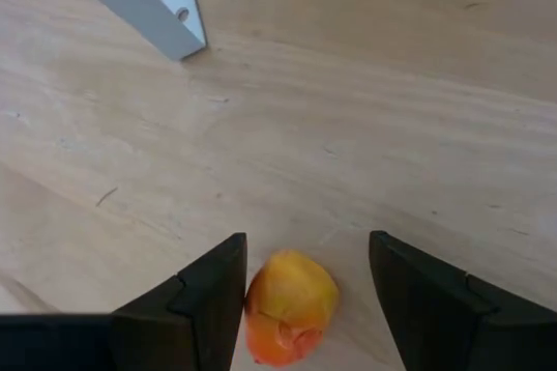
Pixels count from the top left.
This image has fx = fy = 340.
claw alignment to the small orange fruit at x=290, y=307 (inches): 0.2 left, 0.4 down
